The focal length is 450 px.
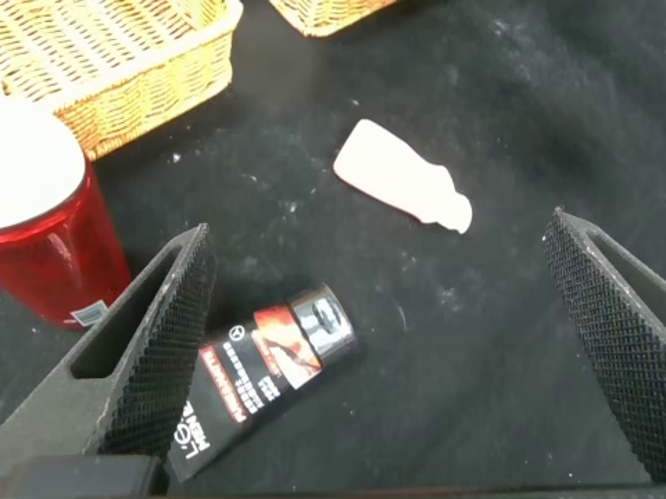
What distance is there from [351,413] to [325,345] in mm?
63

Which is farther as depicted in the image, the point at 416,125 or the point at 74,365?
the point at 416,125

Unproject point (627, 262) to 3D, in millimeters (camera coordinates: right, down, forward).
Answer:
(65, 3, 97)

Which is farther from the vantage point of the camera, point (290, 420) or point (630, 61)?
point (630, 61)

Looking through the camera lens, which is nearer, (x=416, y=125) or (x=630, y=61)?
(x=416, y=125)

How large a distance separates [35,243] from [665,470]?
7.41 inches

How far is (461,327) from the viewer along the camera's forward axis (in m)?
0.34

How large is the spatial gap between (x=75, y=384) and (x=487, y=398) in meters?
0.31

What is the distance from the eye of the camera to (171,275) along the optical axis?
9.8cm

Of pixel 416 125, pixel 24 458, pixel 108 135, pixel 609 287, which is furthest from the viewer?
pixel 416 125

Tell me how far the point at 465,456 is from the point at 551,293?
0.16 m

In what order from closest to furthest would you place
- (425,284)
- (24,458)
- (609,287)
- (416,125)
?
(24,458) < (609,287) < (425,284) < (416,125)

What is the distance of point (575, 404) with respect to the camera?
34.0cm

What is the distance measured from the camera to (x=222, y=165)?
33.7cm

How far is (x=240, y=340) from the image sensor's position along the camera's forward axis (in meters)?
0.26

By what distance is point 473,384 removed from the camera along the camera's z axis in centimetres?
32.4

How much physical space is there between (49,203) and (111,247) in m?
0.07

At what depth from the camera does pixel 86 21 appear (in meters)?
0.34

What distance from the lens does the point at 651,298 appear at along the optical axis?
91 mm

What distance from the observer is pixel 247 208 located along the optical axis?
33.0 cm

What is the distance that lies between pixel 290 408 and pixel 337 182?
17.4 cm

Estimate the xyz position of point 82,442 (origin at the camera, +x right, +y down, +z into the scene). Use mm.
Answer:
(-36, 28, 64)

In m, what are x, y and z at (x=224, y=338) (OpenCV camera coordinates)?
(-0.064, 0.053, 0.265)
